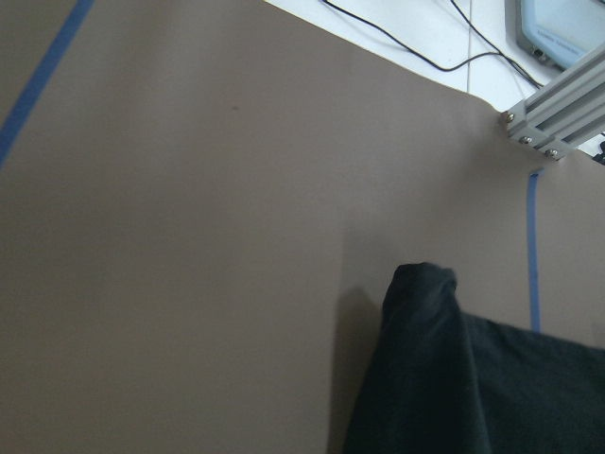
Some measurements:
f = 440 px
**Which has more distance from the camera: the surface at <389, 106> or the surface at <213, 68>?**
The surface at <389, 106>.

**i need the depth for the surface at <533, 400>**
328mm.

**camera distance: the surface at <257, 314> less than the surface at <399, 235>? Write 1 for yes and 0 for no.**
1

